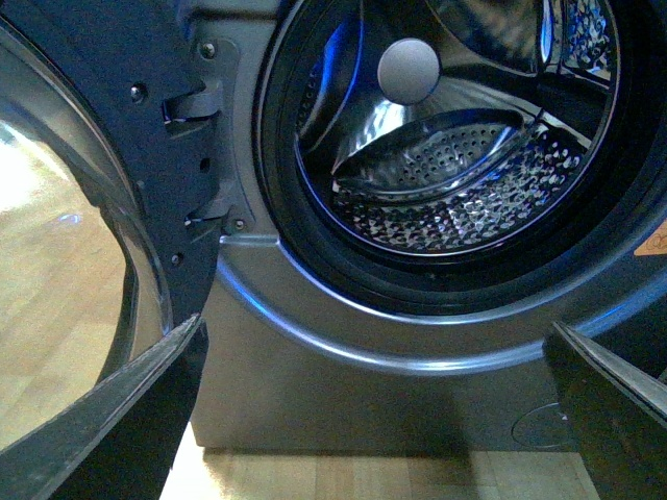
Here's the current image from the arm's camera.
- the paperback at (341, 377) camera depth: not found
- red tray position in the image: not found
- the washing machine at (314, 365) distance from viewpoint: 48.2 cm
